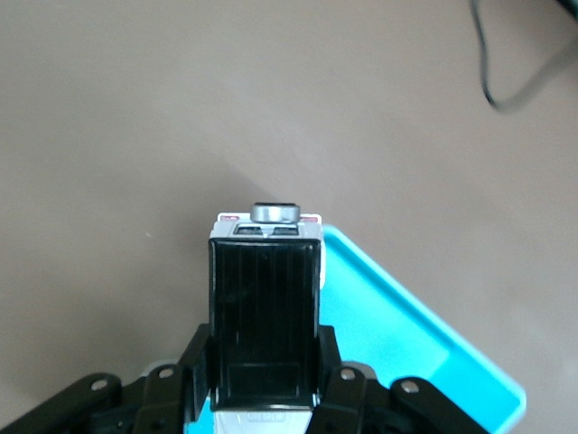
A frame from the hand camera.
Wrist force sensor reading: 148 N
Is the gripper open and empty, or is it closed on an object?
The gripper is closed on a black and white object.
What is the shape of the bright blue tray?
Rectangular with rounded corners
Would you say pixel column 231, row 268 is behind pixel column 499, row 17, depth-wise, from the camera's view? Write 1 for yes and 0 for no.
0
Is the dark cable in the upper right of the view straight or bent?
The cable is bent.
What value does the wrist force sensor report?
148 N
